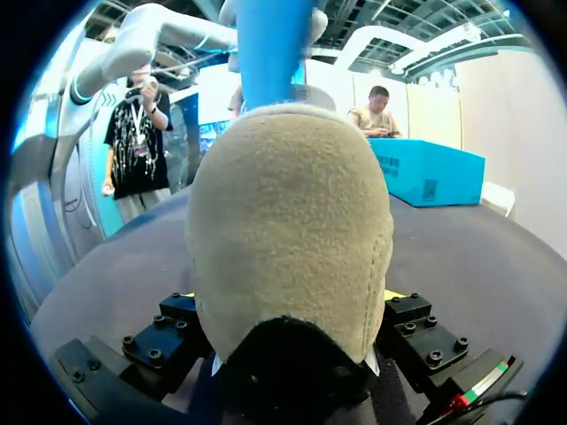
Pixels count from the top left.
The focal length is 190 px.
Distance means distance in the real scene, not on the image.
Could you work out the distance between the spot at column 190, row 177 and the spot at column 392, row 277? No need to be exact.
~241 cm.
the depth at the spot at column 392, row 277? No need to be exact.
~16 cm.
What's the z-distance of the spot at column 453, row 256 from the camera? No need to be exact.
~17 cm.
